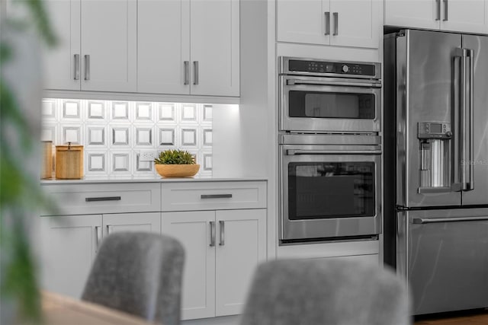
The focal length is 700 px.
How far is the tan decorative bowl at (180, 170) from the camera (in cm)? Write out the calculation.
Opposite edges: (156, 170), (199, 170)
True size ≈ 24.8 cm
Size in the image = 199 - 156 = 43 px
Depth = focal length × true size / size in the image = 700 × 24.8 / 43 = 403.7 cm
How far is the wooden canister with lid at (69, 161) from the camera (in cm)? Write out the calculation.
Opposite edges: (69, 142), (69, 179)
True size ≈ 20.4 cm
Size in the image = 179 - 142 = 37 px
Depth = focal length × true size / size in the image = 700 × 20.4 / 37 = 385.9 cm
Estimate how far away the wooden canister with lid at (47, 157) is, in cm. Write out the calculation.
Opposite edges: (48, 140), (47, 179)
True size ≈ 21.5 cm
Size in the image = √((48 - 47)² + (179 - 140)²) = 39 px
Depth = focal length × true size / size in the image = 700 × 21.5 / 39 = 385.9 cm
